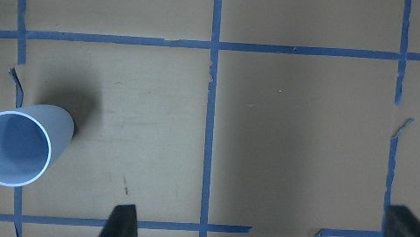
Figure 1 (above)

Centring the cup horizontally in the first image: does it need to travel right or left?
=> right
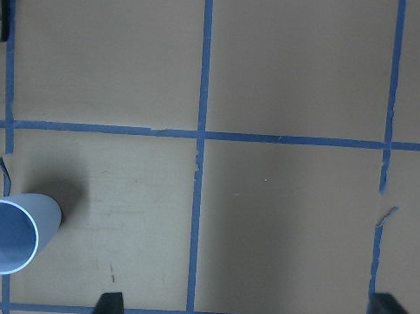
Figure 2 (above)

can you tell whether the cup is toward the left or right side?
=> left
